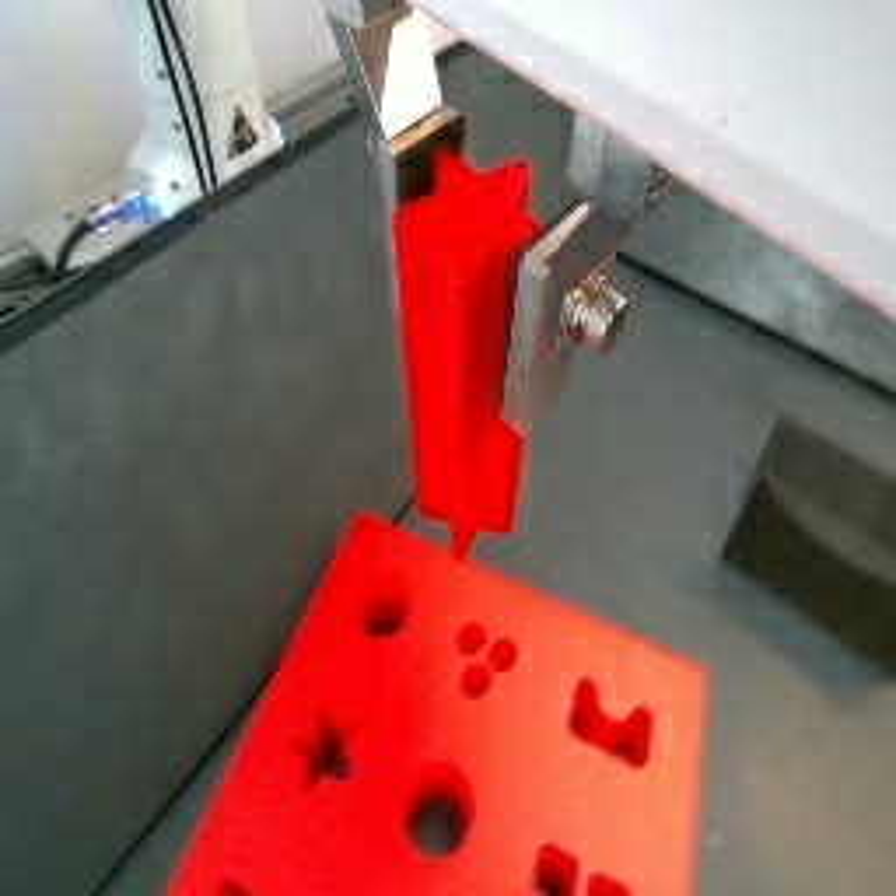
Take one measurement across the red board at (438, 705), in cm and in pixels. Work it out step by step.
Physical span ≈ 24.7 cm
Edges: (264, 705), (701, 705)
Span in pixels = 701 − 264 = 437 px
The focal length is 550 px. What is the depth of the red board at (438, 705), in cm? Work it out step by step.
Depth = focal length × physical span ÷ span in pixels = 550 × 24.7 ÷ 437 = 31.1 cm
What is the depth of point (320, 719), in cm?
31.1
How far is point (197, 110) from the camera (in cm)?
47.0
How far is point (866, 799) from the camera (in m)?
0.326
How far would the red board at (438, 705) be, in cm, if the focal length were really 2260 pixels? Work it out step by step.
Depth = focal length × physical span ÷ span in pixels = 2260 × 24.7 ÷ 437 = 127.7 cm
